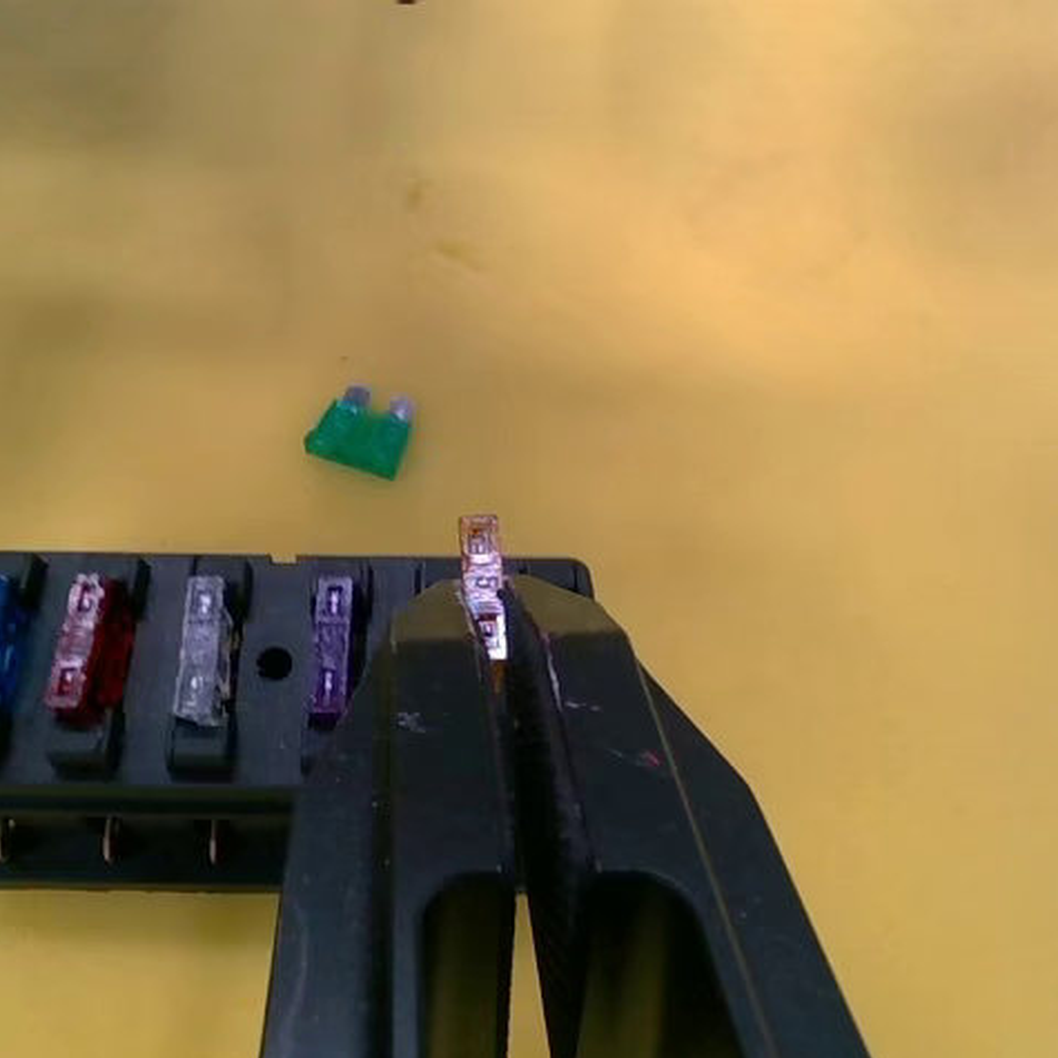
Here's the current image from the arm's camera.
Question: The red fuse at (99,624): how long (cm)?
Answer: 2.0 centimetres

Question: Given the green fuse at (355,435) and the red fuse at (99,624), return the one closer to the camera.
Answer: The red fuse

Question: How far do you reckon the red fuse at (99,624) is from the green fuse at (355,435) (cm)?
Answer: 6.6 centimetres

